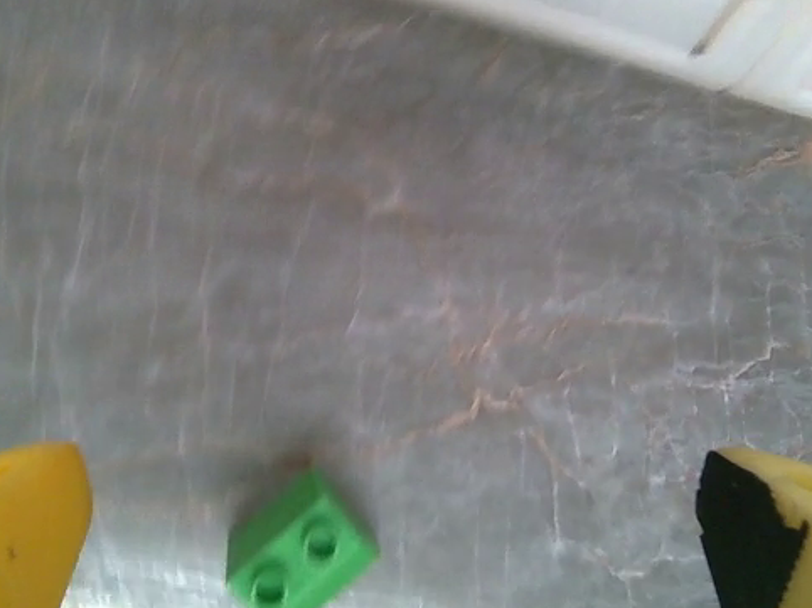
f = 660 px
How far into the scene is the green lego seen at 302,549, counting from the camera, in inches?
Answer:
6.4 in.
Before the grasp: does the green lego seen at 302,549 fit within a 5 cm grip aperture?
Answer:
Yes.
